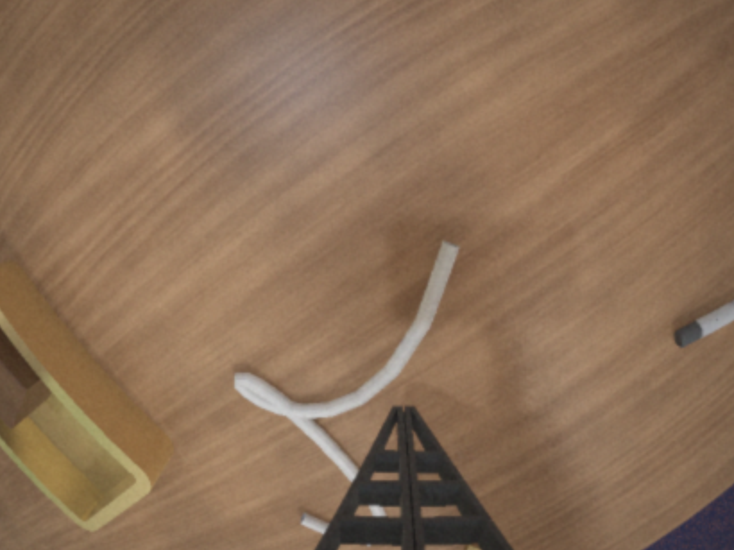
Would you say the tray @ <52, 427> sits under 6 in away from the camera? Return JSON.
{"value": false}
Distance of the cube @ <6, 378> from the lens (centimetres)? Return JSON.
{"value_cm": 14.9}
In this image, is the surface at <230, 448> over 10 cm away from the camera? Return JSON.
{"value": true}
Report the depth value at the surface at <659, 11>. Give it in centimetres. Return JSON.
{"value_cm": 13.8}
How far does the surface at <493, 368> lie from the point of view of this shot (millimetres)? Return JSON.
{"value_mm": 183}
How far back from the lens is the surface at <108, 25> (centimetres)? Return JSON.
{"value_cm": 14.7}
